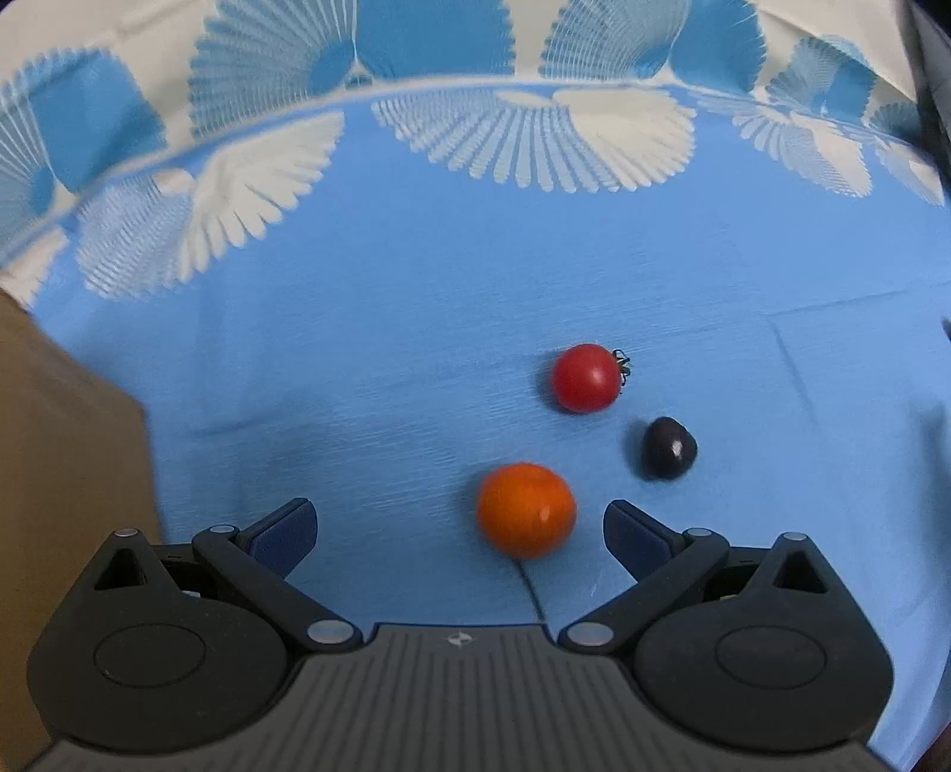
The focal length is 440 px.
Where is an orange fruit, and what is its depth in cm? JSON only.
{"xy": [526, 510], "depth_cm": 15.4}
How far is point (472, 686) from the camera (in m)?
0.05
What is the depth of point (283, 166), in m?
0.27
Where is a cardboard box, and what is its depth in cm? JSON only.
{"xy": [94, 446], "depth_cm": 15.1}
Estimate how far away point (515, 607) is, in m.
0.16
